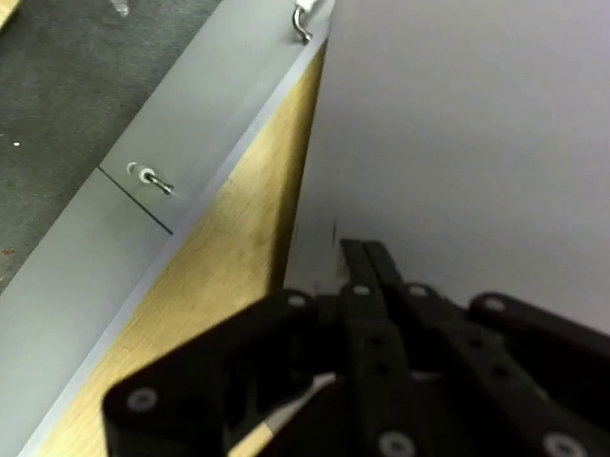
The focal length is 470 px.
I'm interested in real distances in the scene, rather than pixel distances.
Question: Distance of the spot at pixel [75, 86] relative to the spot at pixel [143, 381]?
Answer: Just about 106.7 centimeters.

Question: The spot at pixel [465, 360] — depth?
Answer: Approximately 9.8 centimeters.

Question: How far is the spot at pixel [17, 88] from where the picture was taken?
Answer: It's 93.4 centimeters away.

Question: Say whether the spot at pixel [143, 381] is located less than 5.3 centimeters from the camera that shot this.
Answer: no

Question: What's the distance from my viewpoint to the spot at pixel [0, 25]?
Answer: That's 85.4 centimeters.

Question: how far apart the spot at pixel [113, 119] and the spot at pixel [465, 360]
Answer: It's about 108.3 centimeters.

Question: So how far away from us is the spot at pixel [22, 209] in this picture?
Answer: 97.8 centimeters from the camera.

